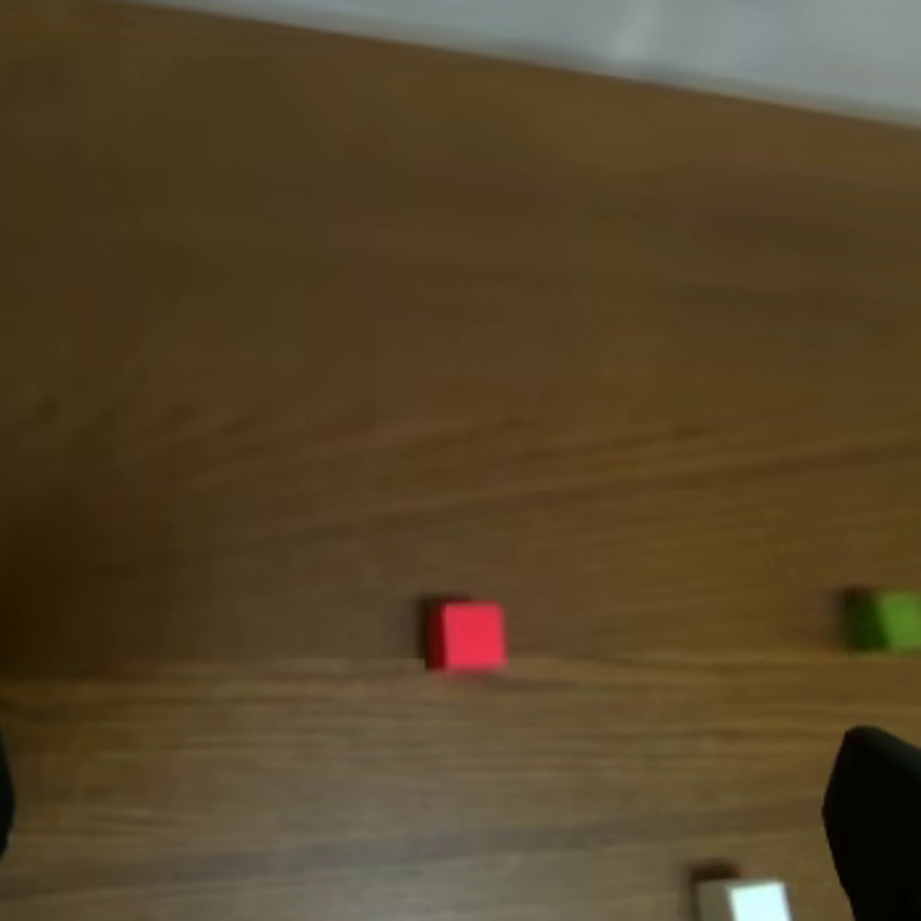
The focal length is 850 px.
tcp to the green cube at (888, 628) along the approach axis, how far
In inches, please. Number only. 11.8
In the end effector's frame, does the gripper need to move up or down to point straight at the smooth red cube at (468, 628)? down
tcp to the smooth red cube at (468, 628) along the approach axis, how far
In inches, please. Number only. 8.8
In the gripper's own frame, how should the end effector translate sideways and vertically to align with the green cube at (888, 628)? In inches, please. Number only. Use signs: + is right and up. [9.1, -7.9]
